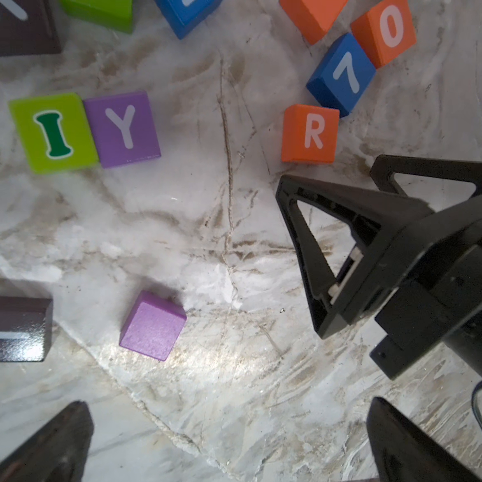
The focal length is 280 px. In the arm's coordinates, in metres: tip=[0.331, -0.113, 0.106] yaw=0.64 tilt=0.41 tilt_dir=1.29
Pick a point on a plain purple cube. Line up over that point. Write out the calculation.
Plain purple cube: at (153, 326)
Going straight down, the gripper lands at: (186, 315)
Offset right in the image ≈ -0.020 m
Offset up in the image ≈ -0.003 m
Image right, in the arm's axes = (cos(yaw), sin(yaw)) = (cos(0.64), sin(0.64)) = (0.802, 0.597)
Image up, in the arm's axes = (-sin(yaw), cos(yaw)) = (-0.597, 0.802)
Move = offset right × image right + offset up × image up = -0.020 × (0.802, 0.597) + (-0.003) × (-0.597, 0.802) = (-0.014, -0.014) m
New position = tip + move = (0.331, -0.113) + (-0.014, -0.014) = (0.317, -0.127) m
Distance to move = √((-0.014)² + (-0.014)²) = 0.01980 m
Lined up before the move (within 0.02 m)? 0.01980 < 0.02, so yes
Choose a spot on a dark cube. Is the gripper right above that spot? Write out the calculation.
Dark cube: at (13, 329)
Going straight down, the gripper lands at: (186, 315)
Offset right in the image ≈ -0.088 m
Offset up in the image ≈ 0.006 m (as if seen from straight overhead; perspective puts the point's pixel below the landing spot)
Image right, in the arm's axes = (cos(yaw), sin(yaw)) = (cos(0.64), sin(0.64)) = (0.802, 0.597)
Image up, in the arm's axes = (-sin(yaw), cos(yaw)) = (-0.597, 0.802)
Move = offset right × image right + offset up × image up = -0.088 × (0.802, 0.597) + 0.006 × (-0.597, 0.802) = (-0.074, -0.048) m
New position = tip + move = (0.331, -0.113) + (-0.074, -0.048) = (0.257, -0.161) m
Distance to move = √((-0.074)² + (-0.048)²) = 0.088 m
Lined up (within 0.02 m)? 0.088 ≥ 0.02, so no
